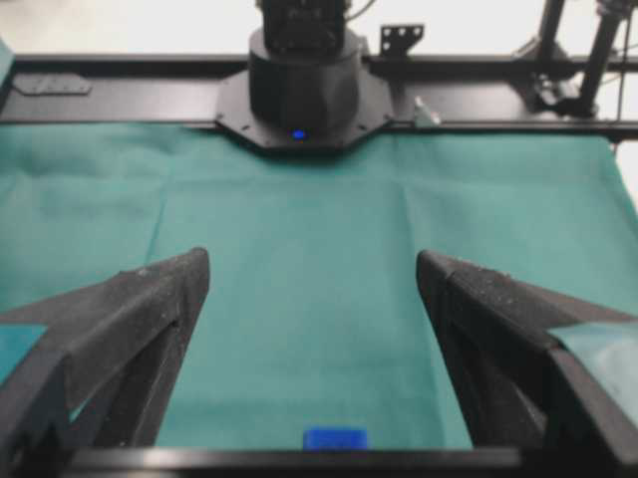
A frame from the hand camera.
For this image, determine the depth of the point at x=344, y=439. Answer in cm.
39.0cm
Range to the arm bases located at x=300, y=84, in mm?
653mm
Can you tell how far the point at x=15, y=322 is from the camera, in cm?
10.0cm
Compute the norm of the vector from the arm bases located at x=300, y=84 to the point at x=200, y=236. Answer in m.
0.193m
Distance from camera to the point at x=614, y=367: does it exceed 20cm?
No
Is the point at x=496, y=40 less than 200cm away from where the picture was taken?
Yes
